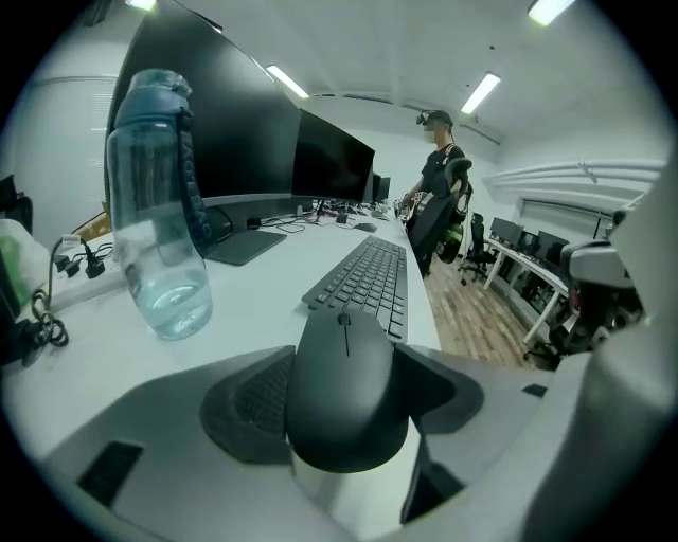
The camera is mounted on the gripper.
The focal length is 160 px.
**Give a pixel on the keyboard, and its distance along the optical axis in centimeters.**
(x=367, y=281), 25.7 cm

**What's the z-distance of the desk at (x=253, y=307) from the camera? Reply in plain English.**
The desk at (x=253, y=307) sits 19.0 cm from the camera.

